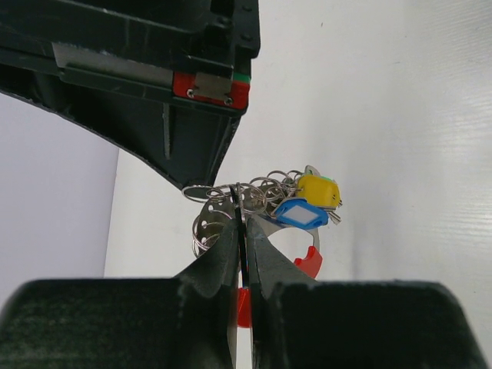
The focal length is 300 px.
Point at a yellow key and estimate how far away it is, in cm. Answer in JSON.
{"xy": [320, 191], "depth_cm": 18.5}
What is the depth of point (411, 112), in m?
0.301
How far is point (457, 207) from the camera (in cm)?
26.7
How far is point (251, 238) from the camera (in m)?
0.111
